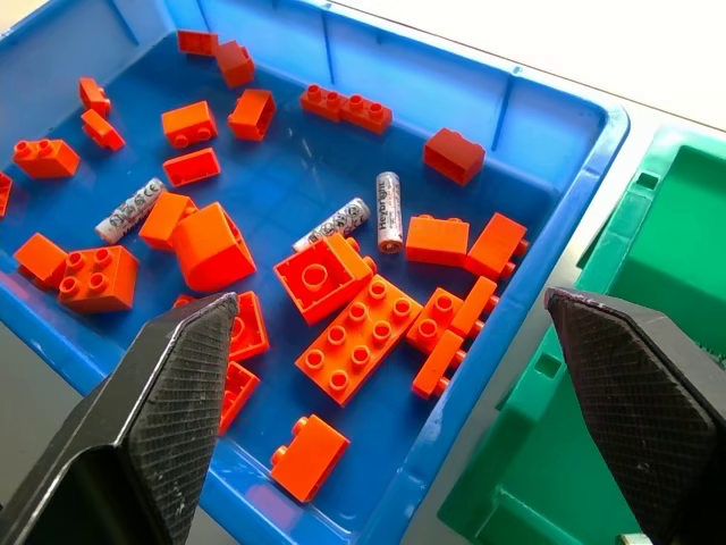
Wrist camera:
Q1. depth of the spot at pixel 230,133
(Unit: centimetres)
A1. 29.5cm

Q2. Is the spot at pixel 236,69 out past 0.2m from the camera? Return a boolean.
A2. true

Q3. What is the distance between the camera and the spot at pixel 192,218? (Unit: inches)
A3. 9.3in

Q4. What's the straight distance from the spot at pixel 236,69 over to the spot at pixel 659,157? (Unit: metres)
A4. 0.258m

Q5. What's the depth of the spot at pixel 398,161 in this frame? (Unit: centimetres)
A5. 26.8cm

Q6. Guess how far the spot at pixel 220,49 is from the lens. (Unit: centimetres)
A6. 31.4cm

